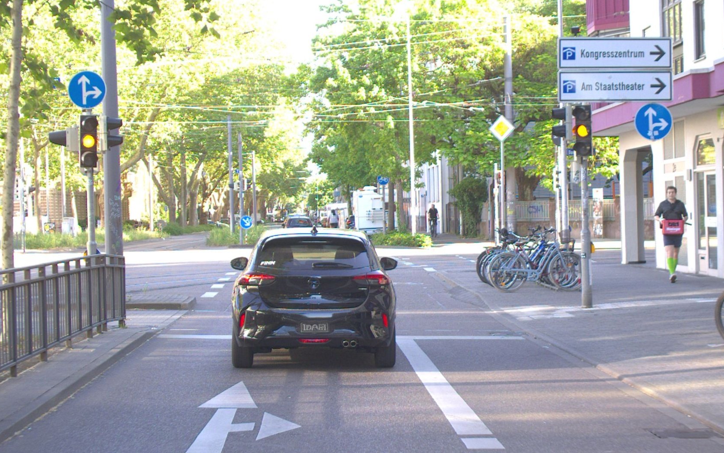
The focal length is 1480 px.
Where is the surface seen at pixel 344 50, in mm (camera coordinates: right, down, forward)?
(-778, -7978, 67456)

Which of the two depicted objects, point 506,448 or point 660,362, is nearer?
point 506,448

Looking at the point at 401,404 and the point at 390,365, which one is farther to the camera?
the point at 390,365

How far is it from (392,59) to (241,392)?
5389 cm

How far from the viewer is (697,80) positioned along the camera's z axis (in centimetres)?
2691

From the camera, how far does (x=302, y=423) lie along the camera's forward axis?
11316 mm

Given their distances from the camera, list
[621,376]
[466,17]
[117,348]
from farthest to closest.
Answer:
[466,17] → [117,348] → [621,376]

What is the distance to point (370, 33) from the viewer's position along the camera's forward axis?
6898 cm

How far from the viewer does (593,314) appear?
23036 mm

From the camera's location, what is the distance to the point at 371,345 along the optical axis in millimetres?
14556

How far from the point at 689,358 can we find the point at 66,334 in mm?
6610

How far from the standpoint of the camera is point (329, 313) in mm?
14305

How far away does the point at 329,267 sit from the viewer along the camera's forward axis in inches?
571

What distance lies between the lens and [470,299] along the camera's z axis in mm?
27436

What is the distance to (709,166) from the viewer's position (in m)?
31.3

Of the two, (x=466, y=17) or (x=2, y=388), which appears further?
(x=466, y=17)

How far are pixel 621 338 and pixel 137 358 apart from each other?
6192mm

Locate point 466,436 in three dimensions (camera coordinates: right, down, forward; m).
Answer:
(0.75, 1.51, 10.68)

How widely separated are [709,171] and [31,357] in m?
20.7

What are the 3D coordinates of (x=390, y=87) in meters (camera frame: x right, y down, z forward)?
(1.30, -6.20, 66.65)

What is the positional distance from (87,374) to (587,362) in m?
5.63

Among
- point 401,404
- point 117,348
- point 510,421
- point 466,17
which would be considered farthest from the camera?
point 466,17

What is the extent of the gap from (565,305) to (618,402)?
1172cm
